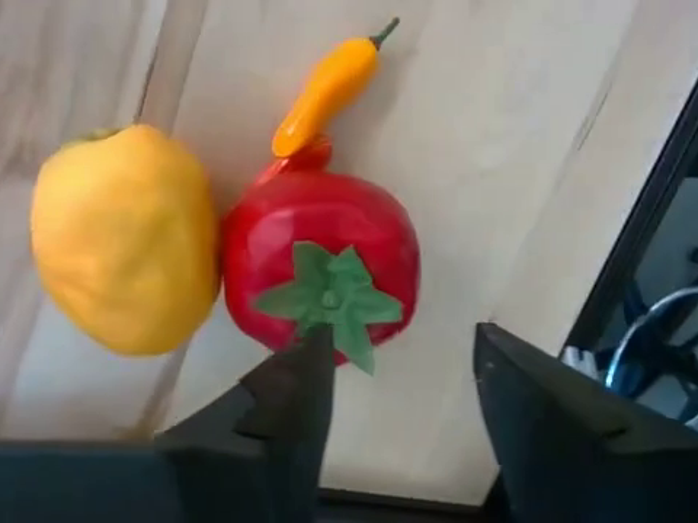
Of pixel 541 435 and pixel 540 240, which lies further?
pixel 540 240

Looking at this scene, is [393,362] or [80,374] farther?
[393,362]

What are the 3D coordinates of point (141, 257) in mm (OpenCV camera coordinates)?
(-59, -1, 136)

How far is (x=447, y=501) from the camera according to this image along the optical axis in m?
0.270

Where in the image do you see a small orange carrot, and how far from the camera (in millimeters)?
(327, 84), 171 millimeters

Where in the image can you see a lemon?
[124, 240]

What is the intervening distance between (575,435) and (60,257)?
131mm

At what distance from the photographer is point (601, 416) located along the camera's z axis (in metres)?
0.062

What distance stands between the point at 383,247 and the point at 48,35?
13.1cm

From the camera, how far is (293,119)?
17.1 centimetres

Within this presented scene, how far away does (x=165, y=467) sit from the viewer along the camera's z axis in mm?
35

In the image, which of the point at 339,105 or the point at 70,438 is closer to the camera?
the point at 339,105

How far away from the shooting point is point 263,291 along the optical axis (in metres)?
0.143

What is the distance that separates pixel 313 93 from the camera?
171mm

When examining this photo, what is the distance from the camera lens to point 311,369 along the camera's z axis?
79mm

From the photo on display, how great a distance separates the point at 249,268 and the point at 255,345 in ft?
0.241

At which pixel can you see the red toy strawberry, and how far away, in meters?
[320, 276], 0.139 meters

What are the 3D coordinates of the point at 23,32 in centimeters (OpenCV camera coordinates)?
(-10.6, -7.5, 15.7)

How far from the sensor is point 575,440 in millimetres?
63

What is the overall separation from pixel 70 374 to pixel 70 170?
0.101 m
